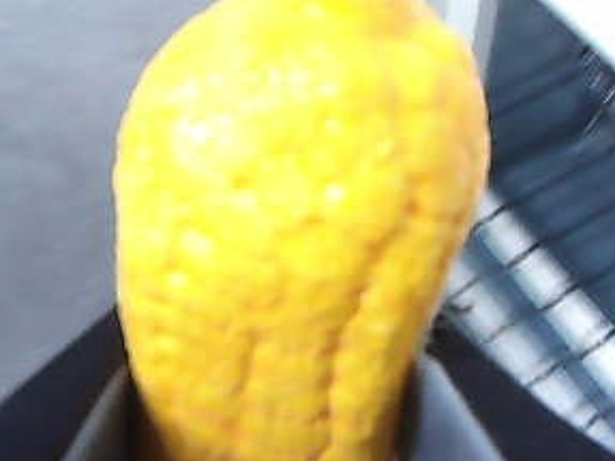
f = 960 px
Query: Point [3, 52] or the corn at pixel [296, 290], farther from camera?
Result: point [3, 52]
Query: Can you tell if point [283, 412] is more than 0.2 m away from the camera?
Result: no
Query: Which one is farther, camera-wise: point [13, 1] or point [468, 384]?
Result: point [13, 1]
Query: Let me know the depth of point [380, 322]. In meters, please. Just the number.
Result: 0.097
